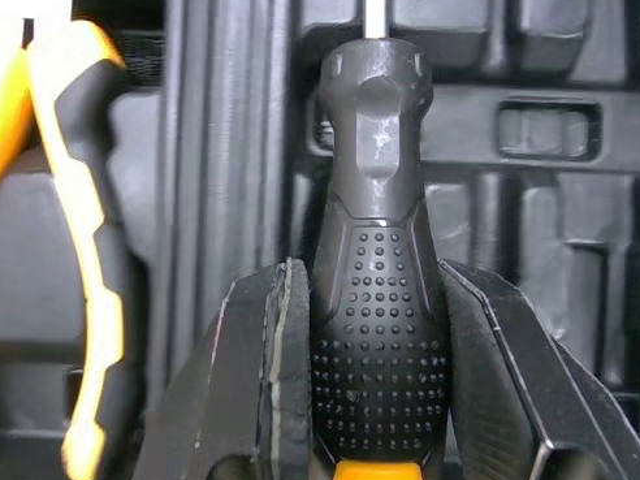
From the camera's point of view, which is nearer: point x=266, y=18 or the screwdriver at pixel x=377, y=323?
screwdriver at pixel x=377, y=323
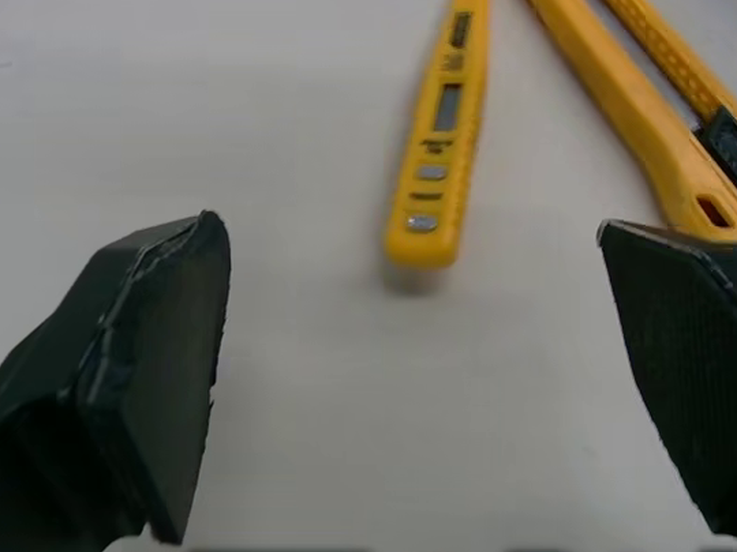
From the camera's point of view, which is nearer: point x=118, y=297 or point x=606, y=198?
point x=118, y=297
